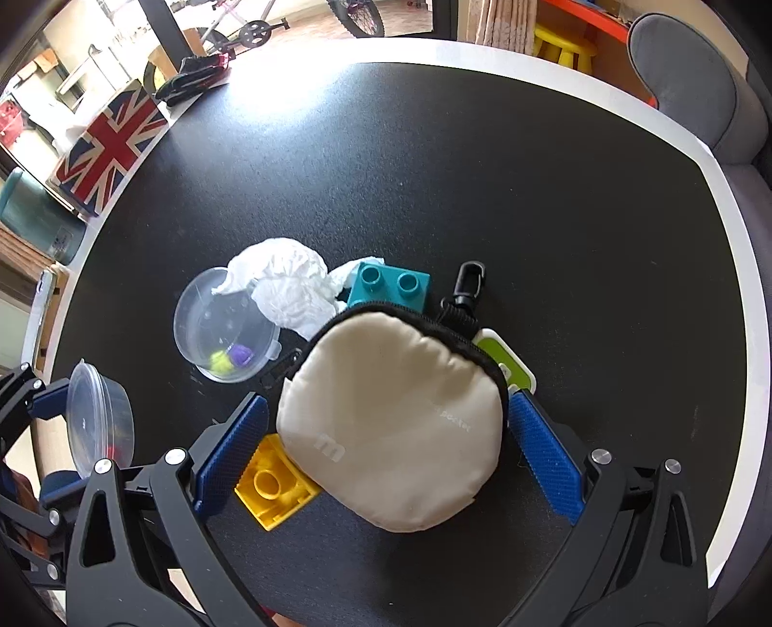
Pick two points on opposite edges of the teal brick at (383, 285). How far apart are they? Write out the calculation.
Real span ≈ 3.2 cm
Endpoints: (352, 283), (429, 290)
Span in the image = √((429 − 352)² + (290 − 283)²) = 77 px
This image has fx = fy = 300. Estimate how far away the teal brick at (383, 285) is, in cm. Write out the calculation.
Depth = focal length × real span ÷ span in the image = 300 × 3.2 ÷ 77 = 12.5 cm
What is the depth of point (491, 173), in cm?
16.0
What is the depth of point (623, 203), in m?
0.144
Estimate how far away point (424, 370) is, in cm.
9.4
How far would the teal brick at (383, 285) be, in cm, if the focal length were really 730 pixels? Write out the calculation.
Depth = focal length × real span ÷ span in the image = 730 × 3.2 ÷ 77 = 30.3 cm
